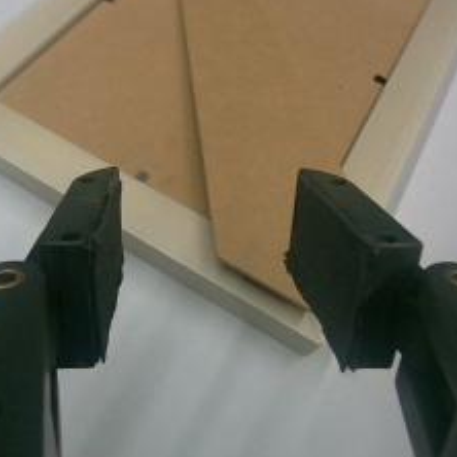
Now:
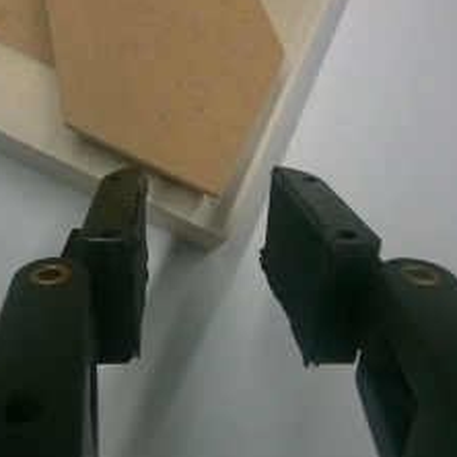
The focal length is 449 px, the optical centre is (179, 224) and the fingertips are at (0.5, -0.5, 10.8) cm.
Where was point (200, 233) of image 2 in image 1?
[302, 340]
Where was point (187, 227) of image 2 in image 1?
[292, 335]
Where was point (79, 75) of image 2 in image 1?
[226, 225]
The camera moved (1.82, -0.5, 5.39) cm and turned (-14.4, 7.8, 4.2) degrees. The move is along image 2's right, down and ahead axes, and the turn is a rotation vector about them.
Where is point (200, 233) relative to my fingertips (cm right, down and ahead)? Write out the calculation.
Match in image 1: (302, 340)
Lens distortion: small
Corrected for the turn = (302, 340) rotated by (14.4, -7.8, -4.2) degrees = (239, 217)
Shift in x = 239 - 200 = 39 px
Pixels from centre = 239 - 179 = 60 px
Depth = (focal length * move right - pixels from centre * move ahead) / shift = (449 * 1.82 - 60 * 5.39) / 39 = (817.18 - 323.4) / 39 = 493.78 / 39 = 12.7 cm
Right of the camera = (x - centre x) * depth / focal length = (200 - 179) * 12.7 / 449 = 0.6 cm
Down from the camera = (y - centre y) * depth / focal length = (233 - 224) * 12.7 / 449 = 0.3 cm
From the fingertips = (right, down, depth) - fingertips = (0.6, 0.3, 12.7) - (0.5, -0.5, 10.8) = (0.1, 0.8, 1.9) cm
Between the fingers? no
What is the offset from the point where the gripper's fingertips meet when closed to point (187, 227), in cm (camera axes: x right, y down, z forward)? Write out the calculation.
Match in image 1: (292, 335)
Lens distortion: small
Corrected for the turn = (292, 335) rotated by (14.4, -7.8, -4.2) degrees = (230, 213)
Shift in x = 230 - 187 = 43 px
Pixels from centre = 230 - 179 = 51 px
Depth = (focal length * move right - pixels from centre * move ahead) / shift = (449 * 1.82 - 51 * 5.39) / 43 = (817.18 - 274.89) / 43 = 542.29 / 43 = 12.6 cm
Right of the camera = (x - centre x) * depth / focal length = (187 - 179) * 12.6 / 449 = 0.2 cm
Down from the camera = (y - centre y) * depth / focal length = (227 - 224) * 12.6 / 449 = 0.1 cm
From the fingertips = (right, down, depth) - fingertips = (0.2, 0.1, 12.6) - (0.5, -0.5, 10.8) = (-0.3, 0.6, 1.8) cm
Between the fingers? no
